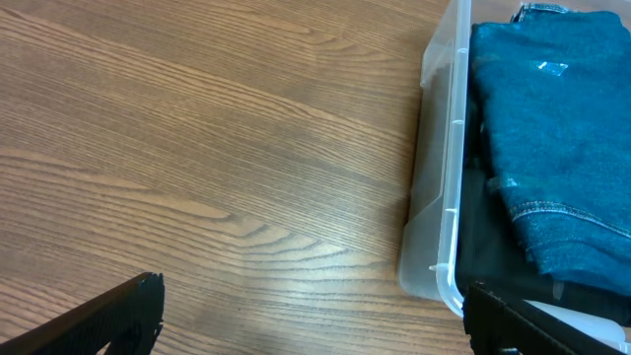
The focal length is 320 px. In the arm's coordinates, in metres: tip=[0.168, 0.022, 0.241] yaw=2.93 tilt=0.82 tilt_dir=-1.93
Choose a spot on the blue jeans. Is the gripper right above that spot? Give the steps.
Blue jeans: pixel (550, 58)
Where the gripper would land: (276, 294)
Gap right in the picture ≈ 0.278 m
Gap up in the picture ≈ 0.243 m
Picture right, in the arm's axes = (cos(yaw), sin(yaw)) = (cos(2.93), sin(2.93)) = (-0.978, 0.210)
Picture up, in the arm's axes = (-sin(yaw), cos(yaw)) = (-0.210, -0.978)
Move = gap right × picture right + gap up × picture up = 0.278 × (-0.978, 0.210) + 0.243 × (-0.210, -0.978) = (-0.323, -0.179) m
Target = tip + move = (0.168, 0.022) + (-0.323, -0.179) = (-0.155, -0.157) m
Distance to move = √((-0.323)² + (-0.179)²) = 0.369 m
Lined up (within 0.02 m)? 0.369 ≥ 0.02, so no
